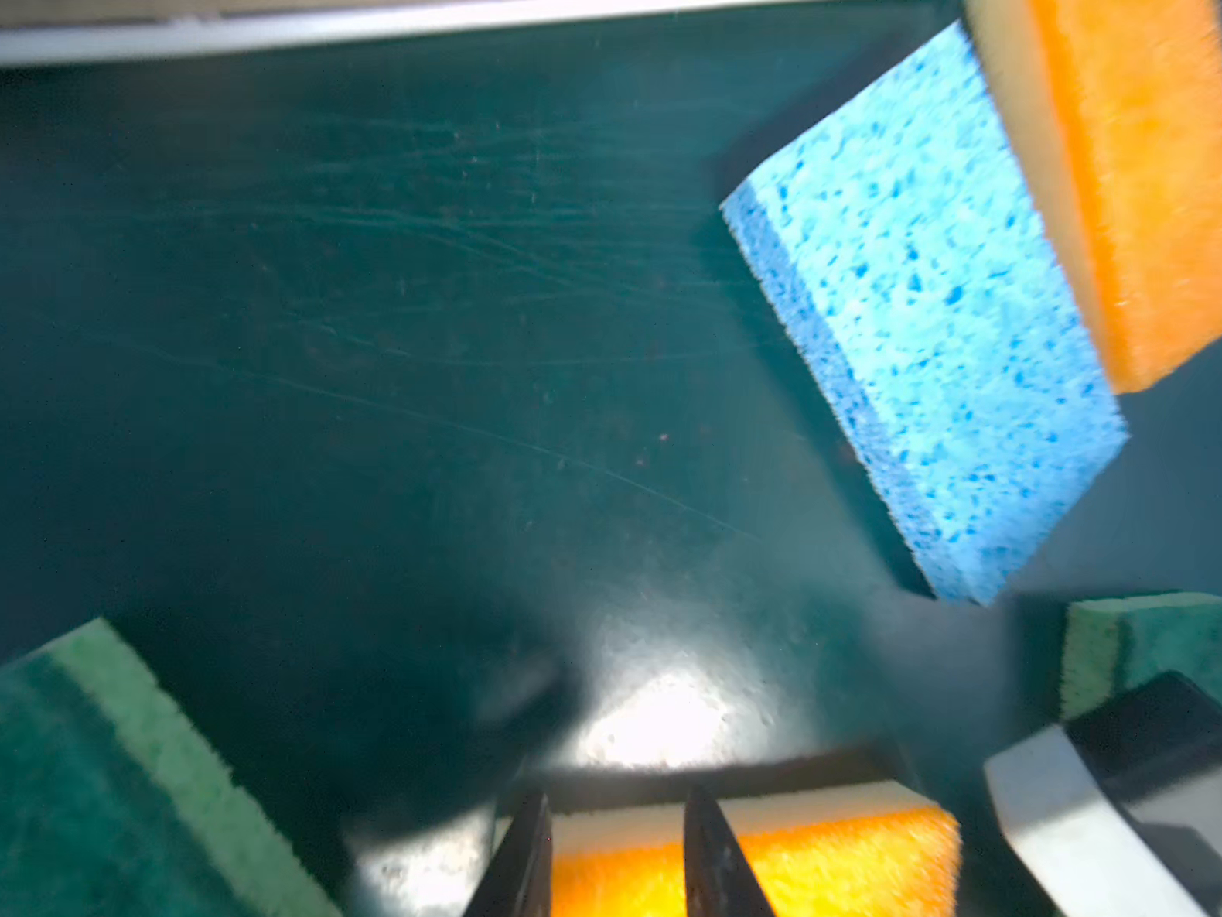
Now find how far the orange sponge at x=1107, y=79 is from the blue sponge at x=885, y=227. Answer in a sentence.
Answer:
The 3D distance between the blue sponge at x=885, y=227 and the orange sponge at x=1107, y=79 comes to 8.1 centimetres.
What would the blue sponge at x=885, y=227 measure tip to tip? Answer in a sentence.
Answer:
Measured along its longest side, the blue sponge at x=885, y=227 is about 11.8 centimetres.
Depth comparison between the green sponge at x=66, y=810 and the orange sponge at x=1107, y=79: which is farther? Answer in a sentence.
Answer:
Between the green sponge at x=66, y=810 and the orange sponge at x=1107, y=79, the one lying at greater depth is the orange sponge.
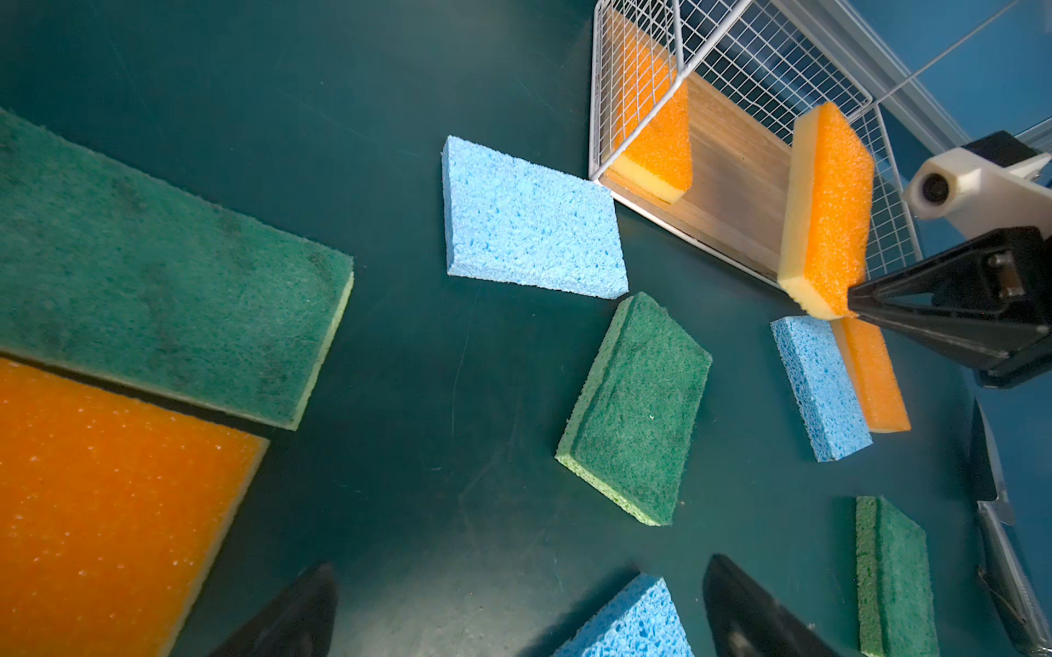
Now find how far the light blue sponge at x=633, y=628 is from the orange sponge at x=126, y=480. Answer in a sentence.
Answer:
The 3D distance between the orange sponge at x=126, y=480 and the light blue sponge at x=633, y=628 comes to 20.6 centimetres.
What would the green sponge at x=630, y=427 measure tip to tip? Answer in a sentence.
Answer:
Measured along its longest side, the green sponge at x=630, y=427 is about 10.9 centimetres.
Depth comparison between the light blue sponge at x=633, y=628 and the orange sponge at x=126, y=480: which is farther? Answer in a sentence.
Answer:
Between the light blue sponge at x=633, y=628 and the orange sponge at x=126, y=480, the one lying at greater depth is the light blue sponge.
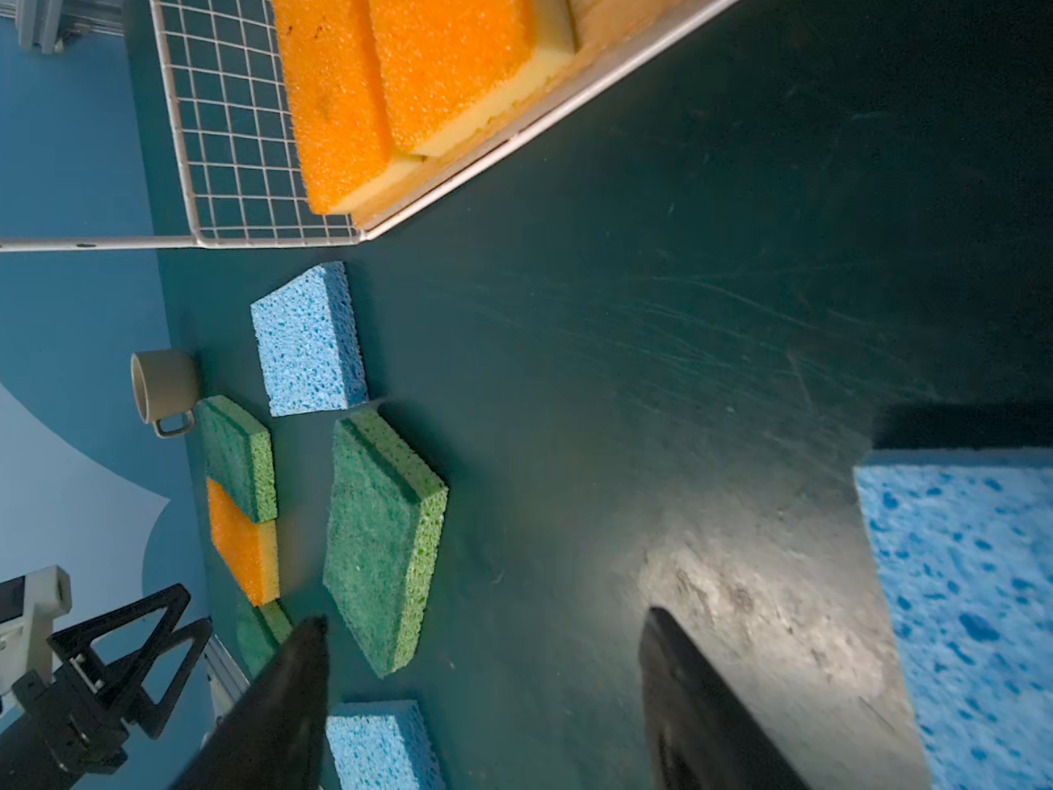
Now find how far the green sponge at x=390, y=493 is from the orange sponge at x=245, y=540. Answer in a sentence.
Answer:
The 3D distance between the orange sponge at x=245, y=540 and the green sponge at x=390, y=493 comes to 26.1 centimetres.
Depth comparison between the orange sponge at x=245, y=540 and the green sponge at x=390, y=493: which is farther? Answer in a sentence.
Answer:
Between the orange sponge at x=245, y=540 and the green sponge at x=390, y=493, the one lying at greater depth is the orange sponge.
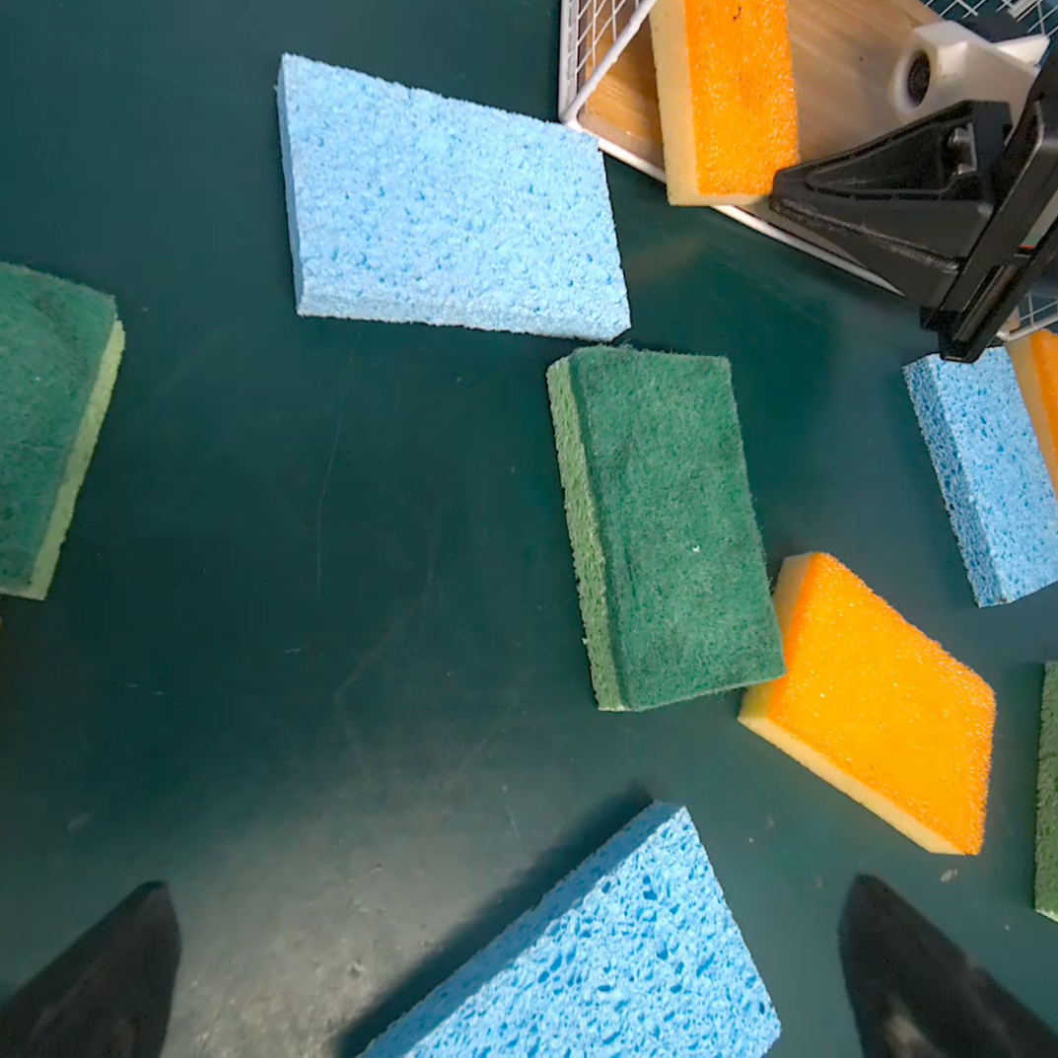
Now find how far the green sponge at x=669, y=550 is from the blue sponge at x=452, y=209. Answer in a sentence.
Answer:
The 3D distance between the blue sponge at x=452, y=209 and the green sponge at x=669, y=550 comes to 12.7 centimetres.
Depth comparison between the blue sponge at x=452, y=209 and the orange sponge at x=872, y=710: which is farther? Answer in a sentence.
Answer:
Between the blue sponge at x=452, y=209 and the orange sponge at x=872, y=710, the one lying at greater depth is the orange sponge.
